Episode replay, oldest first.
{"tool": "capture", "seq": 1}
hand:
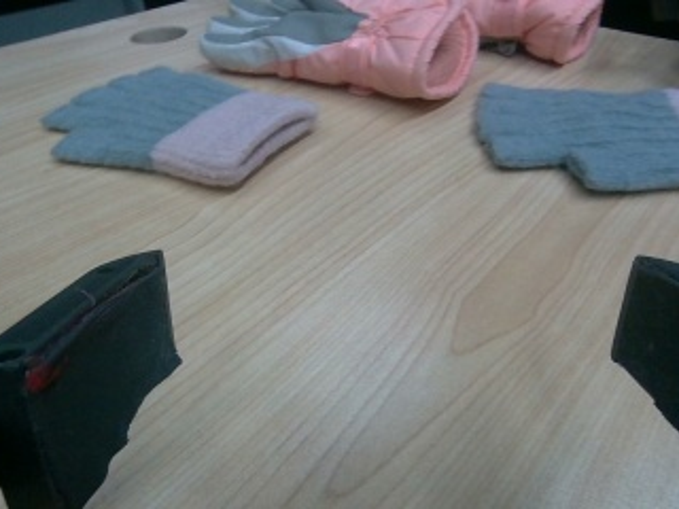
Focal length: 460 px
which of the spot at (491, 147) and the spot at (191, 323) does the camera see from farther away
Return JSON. {"estimate": "spot at (491, 147)"}
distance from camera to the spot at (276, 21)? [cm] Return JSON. {"estimate_cm": 31.5}
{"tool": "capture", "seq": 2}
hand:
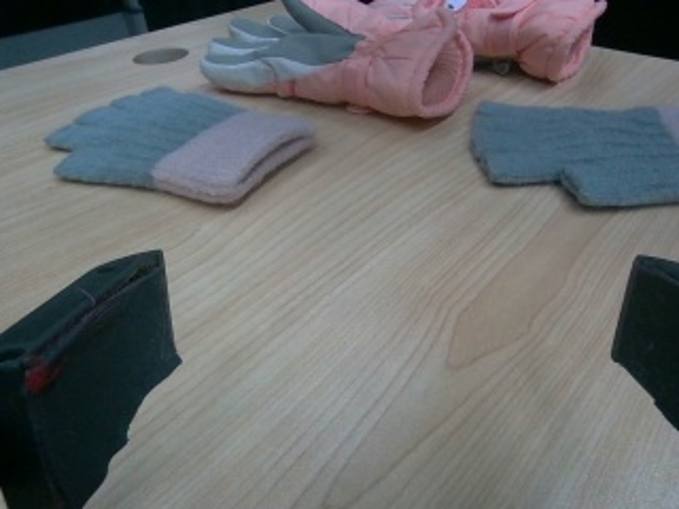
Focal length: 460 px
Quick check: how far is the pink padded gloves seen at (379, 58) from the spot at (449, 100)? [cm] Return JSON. {"estimate_cm": 5.2}
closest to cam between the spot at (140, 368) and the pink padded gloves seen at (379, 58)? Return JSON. {"estimate": "spot at (140, 368)"}
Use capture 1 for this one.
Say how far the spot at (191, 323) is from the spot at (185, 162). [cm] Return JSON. {"estimate_cm": 9.8}
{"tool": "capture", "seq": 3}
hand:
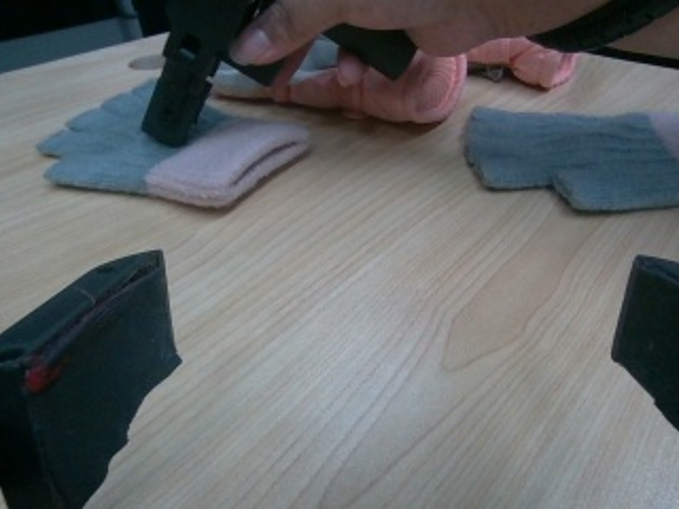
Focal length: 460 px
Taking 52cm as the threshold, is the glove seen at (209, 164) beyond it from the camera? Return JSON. {"estimate": false}
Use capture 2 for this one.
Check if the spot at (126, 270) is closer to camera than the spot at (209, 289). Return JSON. {"estimate": true}
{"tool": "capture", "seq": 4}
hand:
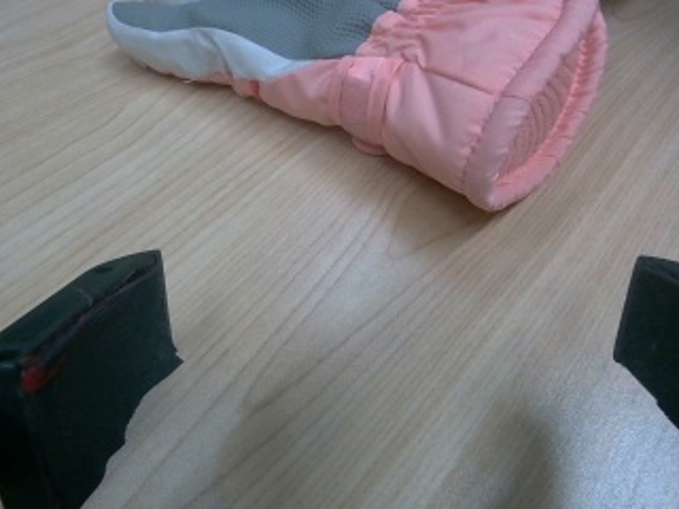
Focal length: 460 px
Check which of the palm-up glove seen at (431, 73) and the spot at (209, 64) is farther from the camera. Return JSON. {"estimate": "spot at (209, 64)"}
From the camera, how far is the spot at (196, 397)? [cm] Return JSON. {"estimate_cm": 11.8}
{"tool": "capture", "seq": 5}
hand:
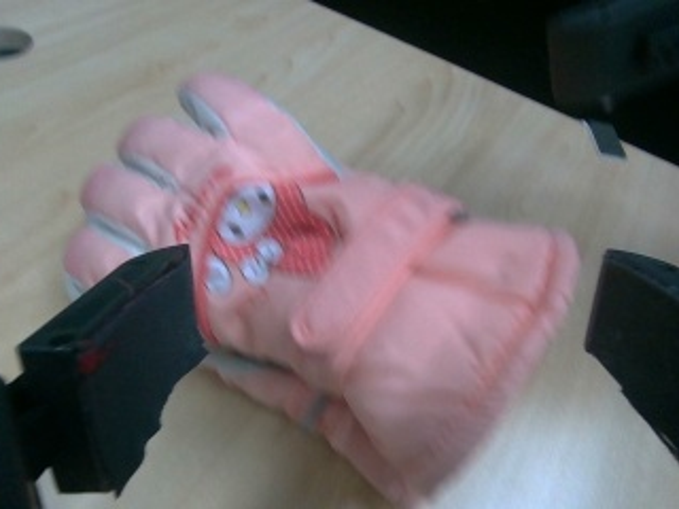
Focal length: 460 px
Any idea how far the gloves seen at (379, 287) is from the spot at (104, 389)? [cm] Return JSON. {"estimate_cm": 9.1}
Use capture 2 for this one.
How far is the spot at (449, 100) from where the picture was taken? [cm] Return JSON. {"estimate_cm": 29.1}
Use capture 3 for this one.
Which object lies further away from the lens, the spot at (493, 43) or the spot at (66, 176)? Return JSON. {"estimate": "spot at (493, 43)"}
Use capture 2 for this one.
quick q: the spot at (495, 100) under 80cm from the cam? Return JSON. {"estimate": true}
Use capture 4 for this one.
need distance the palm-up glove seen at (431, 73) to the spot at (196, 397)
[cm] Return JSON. {"estimate_cm": 11.1}
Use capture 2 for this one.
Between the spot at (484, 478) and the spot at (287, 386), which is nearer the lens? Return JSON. {"estimate": "spot at (484, 478)"}
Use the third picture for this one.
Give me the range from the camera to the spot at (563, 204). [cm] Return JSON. {"estimate_cm": 22.4}
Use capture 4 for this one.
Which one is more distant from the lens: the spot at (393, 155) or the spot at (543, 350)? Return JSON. {"estimate": "spot at (393, 155)"}
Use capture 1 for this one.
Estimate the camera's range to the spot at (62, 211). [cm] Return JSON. {"estimate_cm": 21.9}
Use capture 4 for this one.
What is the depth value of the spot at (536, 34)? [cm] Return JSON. {"estimate_cm": 12.7}
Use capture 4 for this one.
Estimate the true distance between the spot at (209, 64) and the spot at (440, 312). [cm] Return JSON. {"estimate_cm": 13.3}
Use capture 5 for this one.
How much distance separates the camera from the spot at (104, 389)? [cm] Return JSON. {"estimate_cm": 6.6}
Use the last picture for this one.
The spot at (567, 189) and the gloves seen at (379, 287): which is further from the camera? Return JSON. {"estimate": "spot at (567, 189)"}
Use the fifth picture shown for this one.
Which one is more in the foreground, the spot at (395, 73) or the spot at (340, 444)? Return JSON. {"estimate": "spot at (340, 444)"}
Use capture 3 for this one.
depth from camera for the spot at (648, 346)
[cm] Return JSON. {"estimate_cm": 8.5}
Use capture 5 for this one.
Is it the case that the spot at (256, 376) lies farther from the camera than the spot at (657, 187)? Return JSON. {"estimate": false}
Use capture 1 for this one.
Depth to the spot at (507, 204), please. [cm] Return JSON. {"estimate_cm": 20.8}
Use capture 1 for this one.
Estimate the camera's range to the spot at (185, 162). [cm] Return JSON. {"estimate_cm": 22.8}
